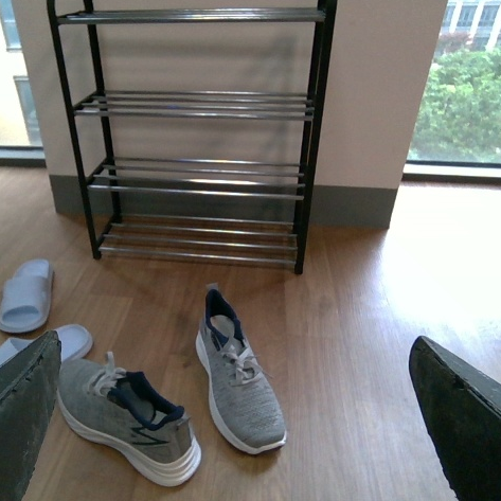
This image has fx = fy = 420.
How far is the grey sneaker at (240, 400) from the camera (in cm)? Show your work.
Actual size ~ 22.0 cm
Edge pixels: (204, 319), (263, 450)
Apparent size = sqrt((263 - 204)**2 + (450 - 319)**2) = 144 px
Distance from the camera = focal length * actual size / apparent size = 420 * 22.0 / 144 = 64.2 cm
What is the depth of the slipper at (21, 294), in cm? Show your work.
Actual size ~ 9.4 cm
Edge pixels: (4, 292), (50, 299)
Apparent size = sqrt((50 - 4)**2 + (299 - 292)**2) = 47 px
Distance from the camera = focal length * actual size / apparent size = 420 * 9.4 / 47 = 84.0 cm
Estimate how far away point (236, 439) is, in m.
0.597
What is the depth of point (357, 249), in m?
1.053
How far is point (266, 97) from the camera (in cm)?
96.8
